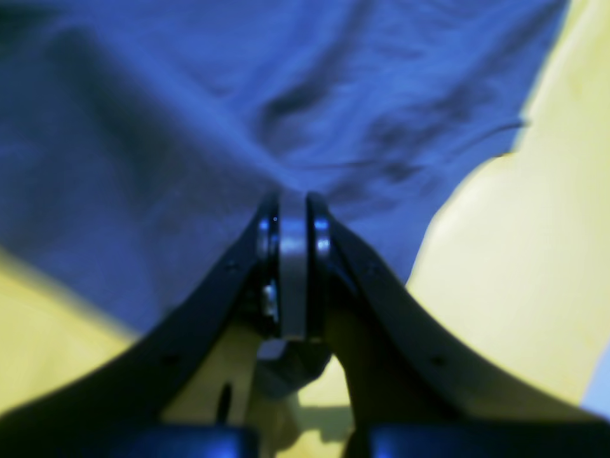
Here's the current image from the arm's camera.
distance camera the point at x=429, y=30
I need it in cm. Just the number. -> 24.0
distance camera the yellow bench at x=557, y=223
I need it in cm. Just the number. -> 28.4
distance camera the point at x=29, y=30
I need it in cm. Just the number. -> 15.5
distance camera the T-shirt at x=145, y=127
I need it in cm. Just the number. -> 16.0
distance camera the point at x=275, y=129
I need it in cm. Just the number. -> 19.8
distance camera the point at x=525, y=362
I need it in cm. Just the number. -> 26.7
